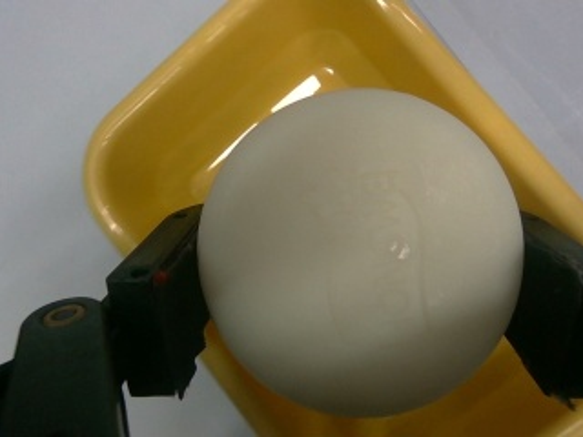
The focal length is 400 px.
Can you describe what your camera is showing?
A smooth, round, off-white object is between the dark jaws of my gripper, above a yellow tray on a pale surface.
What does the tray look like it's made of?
Shiny plastic or glazed ceramic.
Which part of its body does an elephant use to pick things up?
An elephant picks things up with its trunk.
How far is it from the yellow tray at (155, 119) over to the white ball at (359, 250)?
Approximately 7.3 cm.
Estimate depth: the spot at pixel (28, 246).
Approximately 15.4 cm.
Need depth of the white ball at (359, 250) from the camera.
Approximately 6.5 cm.
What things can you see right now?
I can see a round whitish object, a yellow tray, a pale surface and my dark gripper jaws.
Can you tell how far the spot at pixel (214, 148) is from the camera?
Approximately 13.3 cm.
